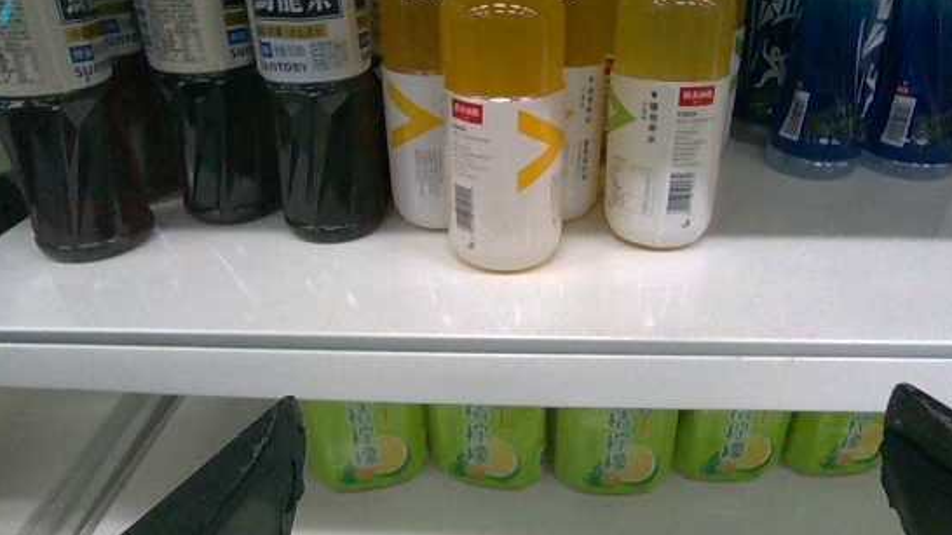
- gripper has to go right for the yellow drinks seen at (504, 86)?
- no
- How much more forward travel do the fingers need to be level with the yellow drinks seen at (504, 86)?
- roughly 25.9 centimeters
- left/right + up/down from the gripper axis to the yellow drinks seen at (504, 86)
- 2.3 centimeters to the left, 2.6 centimeters down
